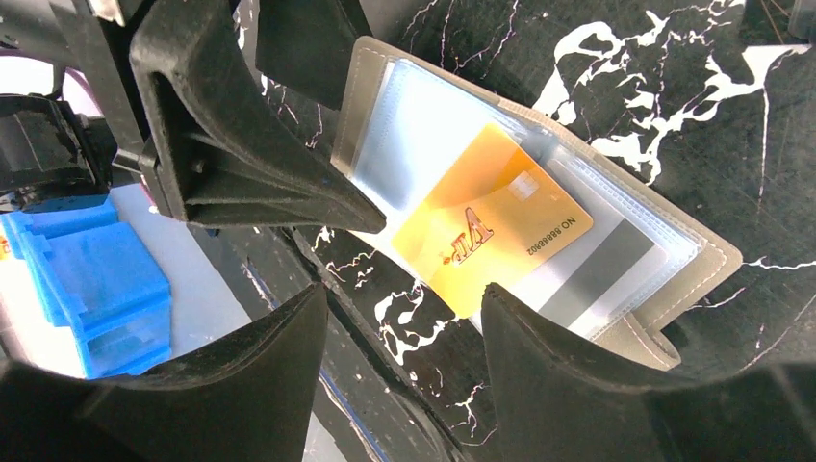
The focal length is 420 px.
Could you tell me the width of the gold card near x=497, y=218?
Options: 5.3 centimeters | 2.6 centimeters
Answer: 5.3 centimeters
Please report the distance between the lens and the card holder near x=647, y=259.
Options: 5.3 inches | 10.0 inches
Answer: 5.3 inches
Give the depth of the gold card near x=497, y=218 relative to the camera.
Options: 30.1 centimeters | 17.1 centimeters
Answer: 17.1 centimeters
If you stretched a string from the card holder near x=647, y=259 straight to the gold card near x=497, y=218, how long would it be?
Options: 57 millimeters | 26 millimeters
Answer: 57 millimeters
